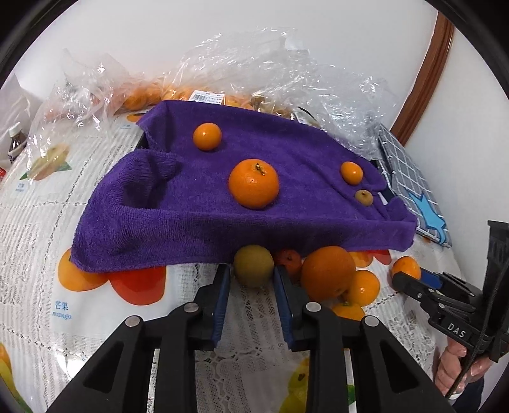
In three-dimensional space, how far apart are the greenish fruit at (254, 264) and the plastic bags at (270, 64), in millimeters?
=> 385 mm
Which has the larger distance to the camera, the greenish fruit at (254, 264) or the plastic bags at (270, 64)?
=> The plastic bags
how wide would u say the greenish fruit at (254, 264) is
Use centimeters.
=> 2.5 cm
